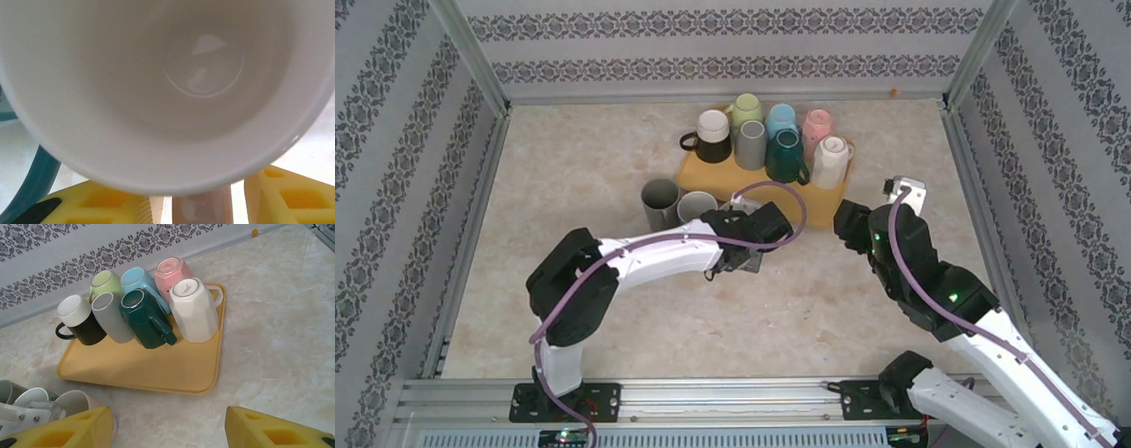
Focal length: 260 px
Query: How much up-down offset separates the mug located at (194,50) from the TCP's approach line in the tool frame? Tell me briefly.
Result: Go 2 centimeters up.
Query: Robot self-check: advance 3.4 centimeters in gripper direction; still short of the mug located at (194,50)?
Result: Yes
